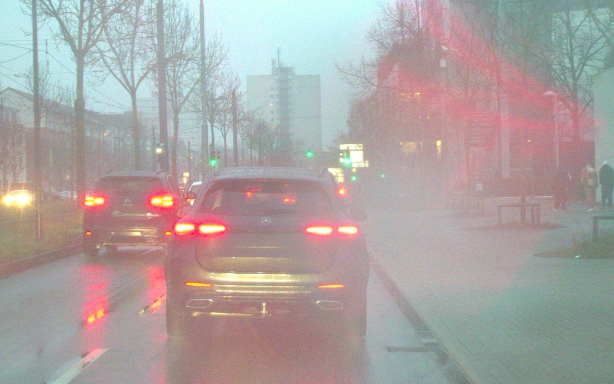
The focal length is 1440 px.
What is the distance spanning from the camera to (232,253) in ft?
40.6

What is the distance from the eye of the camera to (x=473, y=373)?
11144mm

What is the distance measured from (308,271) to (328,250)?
25cm

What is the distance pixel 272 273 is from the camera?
40.6 feet

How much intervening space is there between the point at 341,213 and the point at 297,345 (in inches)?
46.6

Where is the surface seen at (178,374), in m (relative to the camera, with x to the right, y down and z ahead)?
(-1.09, 1.54, 12.25)

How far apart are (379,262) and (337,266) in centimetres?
36

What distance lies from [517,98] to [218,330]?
27.1 m

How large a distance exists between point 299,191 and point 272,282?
815 mm

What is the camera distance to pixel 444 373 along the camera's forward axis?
11672mm

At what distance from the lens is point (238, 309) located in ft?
40.7

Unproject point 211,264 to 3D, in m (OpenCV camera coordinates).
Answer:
(-0.82, 0.61, 12.37)

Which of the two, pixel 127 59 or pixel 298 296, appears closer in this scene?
pixel 298 296

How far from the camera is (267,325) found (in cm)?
1241

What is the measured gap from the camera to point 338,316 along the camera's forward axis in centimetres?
1235

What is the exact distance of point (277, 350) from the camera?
12.4 meters

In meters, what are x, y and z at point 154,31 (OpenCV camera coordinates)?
(-5.46, -5.69, 51.87)

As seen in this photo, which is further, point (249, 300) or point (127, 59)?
point (127, 59)

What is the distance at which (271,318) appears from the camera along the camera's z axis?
1231 centimetres

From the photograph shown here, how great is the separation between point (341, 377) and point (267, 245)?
1.28 meters
